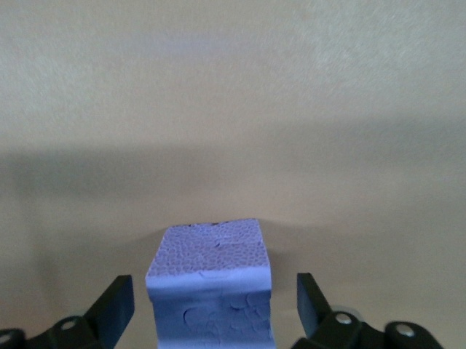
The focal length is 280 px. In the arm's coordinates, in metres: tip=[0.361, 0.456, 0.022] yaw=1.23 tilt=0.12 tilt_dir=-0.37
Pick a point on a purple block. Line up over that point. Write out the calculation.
Purple block: pixel (212, 279)
Spot straight below the gripper: (216, 278)
Error right in the image ≈ 0.001 m
Error up in the image ≈ 0.023 m
Image right, in the arm's axes = (cos(yaw), sin(yaw)) = (cos(1.23), sin(1.23)) = (0.334, 0.942)
Image up, in the arm's axes = (-sin(yaw), cos(yaw)) = (-0.942, 0.334)
Move = error right * image right + error up * image up = 0.001 * (0.334, 0.942) + 0.023 * (-0.942, 0.334) = (-0.021, 0.009) m
Target = tip + move = (0.361, 0.456) + (-0.021, 0.009) = (0.340, 0.465) m
Length of the move = sqrt((-0.021)^2 + 0.009^2) = 0.023 m
Lined up already (within 0.02 m)? 0.023 >= 0.02, so no
